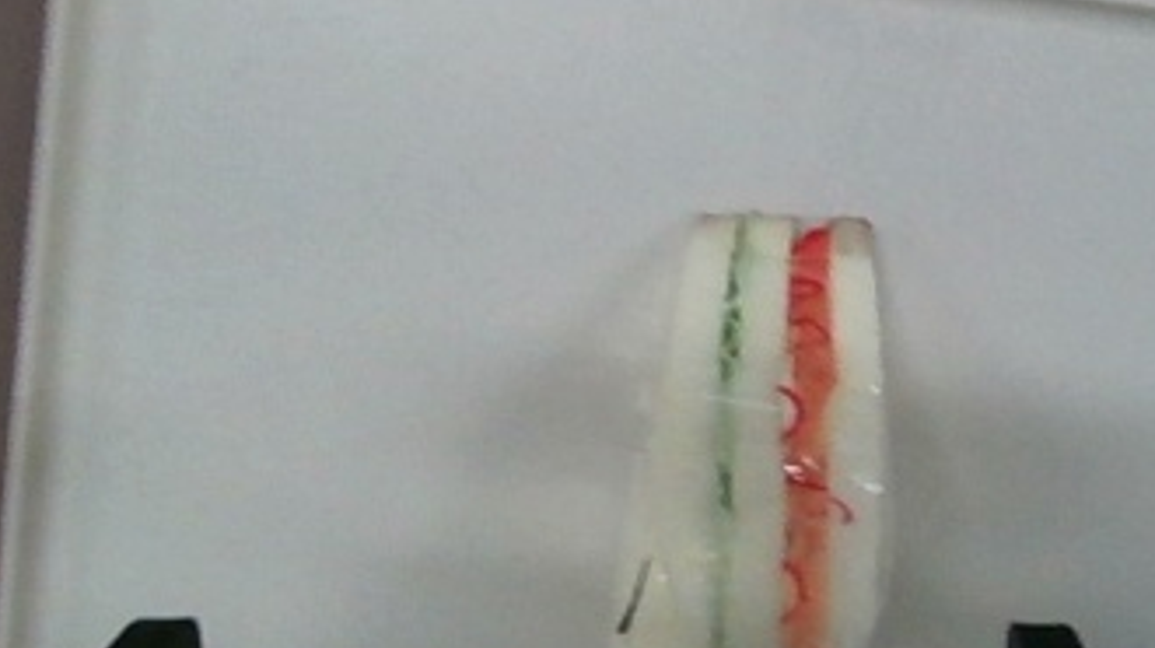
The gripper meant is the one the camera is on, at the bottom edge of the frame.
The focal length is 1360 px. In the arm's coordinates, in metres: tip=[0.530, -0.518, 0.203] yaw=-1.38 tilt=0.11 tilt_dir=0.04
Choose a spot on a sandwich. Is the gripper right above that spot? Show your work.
Sandwich: at (761, 523)
Spot straight below the gripper: (651, 385)
Error right in the picture: about 0.025 m
Error up in the picture: about -0.025 m
Picture right, in the arm's axes = (cos(yaw), sin(yaw)) = (cos(-1.38), sin(-1.38)) = (0.190, -0.982)
Picture up, in the arm's axes = (-sin(yaw), cos(yaw)) = (0.982, 0.190)
Move = error right * picture right + error up * picture up = 0.025 * (0.190, -0.982) + (-0.025) * (0.982, 0.190) = (-0.020, -0.029) m
Target = tip + move = (0.530, -0.518) + (-0.020, -0.029) = (0.510, -0.547) m
Distance to move = sqrt((-0.020)^2 + (-0.029)^2) = 0.035 m
Lined up (within 0.02 m)? 0.035 >= 0.02, so no
